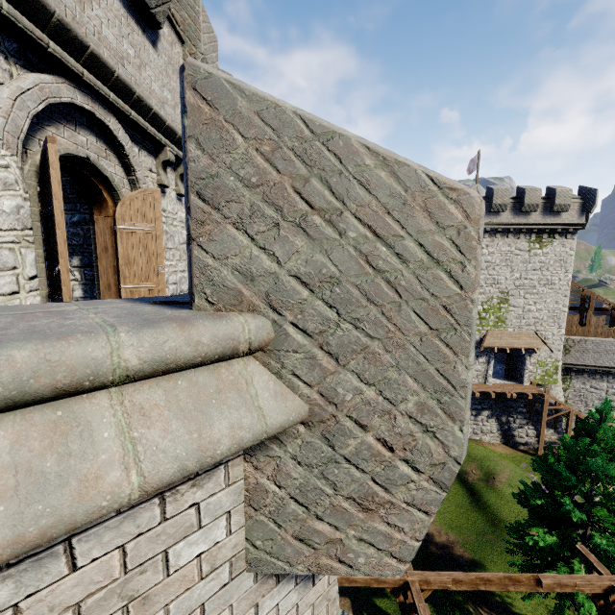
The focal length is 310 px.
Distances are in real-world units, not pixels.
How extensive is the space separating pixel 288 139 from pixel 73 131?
5564 mm

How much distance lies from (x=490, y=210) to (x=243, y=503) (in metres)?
30.1

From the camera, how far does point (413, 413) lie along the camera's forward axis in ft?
4.43

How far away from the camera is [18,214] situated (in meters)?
3.59

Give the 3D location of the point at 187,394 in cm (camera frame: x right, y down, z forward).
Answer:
(-42, 31, 109)

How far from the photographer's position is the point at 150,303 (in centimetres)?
152

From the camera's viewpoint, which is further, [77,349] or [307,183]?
[307,183]

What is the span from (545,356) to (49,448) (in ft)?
116

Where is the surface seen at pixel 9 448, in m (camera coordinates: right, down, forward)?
(-0.75, 0.35, 0.77)

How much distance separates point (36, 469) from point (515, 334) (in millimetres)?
33151

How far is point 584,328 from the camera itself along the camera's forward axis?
29.8 meters

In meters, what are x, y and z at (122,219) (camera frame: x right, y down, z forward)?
(-3.56, -1.69, 5.92)

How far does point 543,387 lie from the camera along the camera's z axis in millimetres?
28688

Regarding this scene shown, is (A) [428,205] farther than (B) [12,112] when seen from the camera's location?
No

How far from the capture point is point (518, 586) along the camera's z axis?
9312 mm

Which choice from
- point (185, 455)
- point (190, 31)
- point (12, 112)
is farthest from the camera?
point (190, 31)

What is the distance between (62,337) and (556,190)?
33497mm

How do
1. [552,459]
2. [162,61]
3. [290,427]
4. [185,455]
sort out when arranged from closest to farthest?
[185,455]
[290,427]
[162,61]
[552,459]

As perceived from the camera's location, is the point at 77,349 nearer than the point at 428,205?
Yes

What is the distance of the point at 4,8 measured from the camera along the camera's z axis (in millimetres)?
3363

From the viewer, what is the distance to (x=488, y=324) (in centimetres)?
2770

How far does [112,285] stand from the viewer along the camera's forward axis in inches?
241

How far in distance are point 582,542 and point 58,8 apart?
69.9 feet
